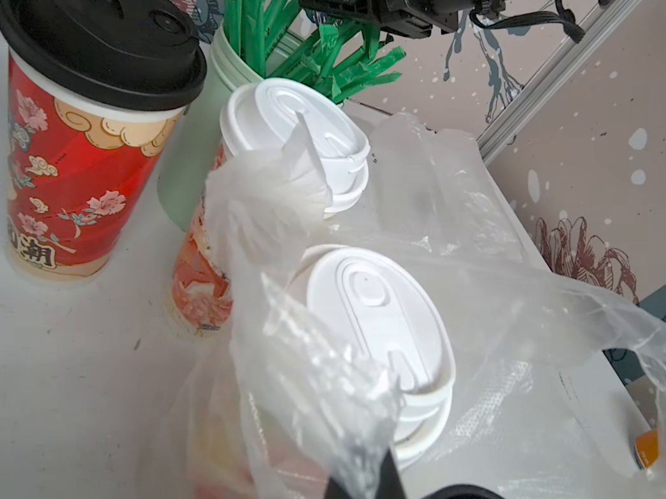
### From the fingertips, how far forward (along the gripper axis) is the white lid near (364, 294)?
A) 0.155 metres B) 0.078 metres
B

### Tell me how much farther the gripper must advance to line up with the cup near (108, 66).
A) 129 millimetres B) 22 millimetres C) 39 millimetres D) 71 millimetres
A

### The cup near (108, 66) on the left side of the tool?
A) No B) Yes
B

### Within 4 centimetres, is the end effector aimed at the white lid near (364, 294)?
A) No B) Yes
B

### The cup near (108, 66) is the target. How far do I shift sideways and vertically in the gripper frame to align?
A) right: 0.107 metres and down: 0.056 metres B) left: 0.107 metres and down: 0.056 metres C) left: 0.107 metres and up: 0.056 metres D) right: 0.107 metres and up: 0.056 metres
C

